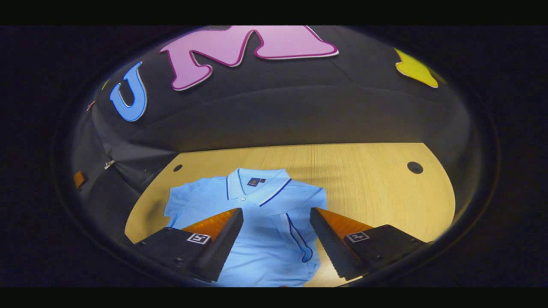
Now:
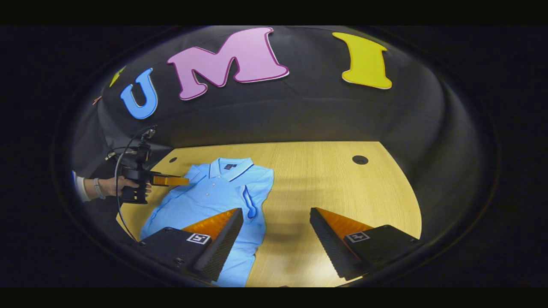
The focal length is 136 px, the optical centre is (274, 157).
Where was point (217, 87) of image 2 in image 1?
[228, 67]
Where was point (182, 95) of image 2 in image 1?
[176, 83]
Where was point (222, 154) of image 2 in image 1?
[241, 160]
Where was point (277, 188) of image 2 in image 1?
hidden
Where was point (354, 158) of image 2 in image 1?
[409, 166]
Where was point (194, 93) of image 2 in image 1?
[193, 79]
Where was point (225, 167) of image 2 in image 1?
[249, 183]
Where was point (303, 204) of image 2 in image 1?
hidden
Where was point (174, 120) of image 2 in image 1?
[173, 121]
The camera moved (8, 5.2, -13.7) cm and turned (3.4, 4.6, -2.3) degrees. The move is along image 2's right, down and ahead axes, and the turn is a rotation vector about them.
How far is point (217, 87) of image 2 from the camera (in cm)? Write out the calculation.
In image 1: (228, 67)
Lens distortion: too large to triangulate
Estimated depth ≈ 36.7 cm
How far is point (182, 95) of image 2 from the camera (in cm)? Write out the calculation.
In image 1: (176, 83)
Lens distortion: too large to triangulate
Estimated depth ≈ 38.3 cm
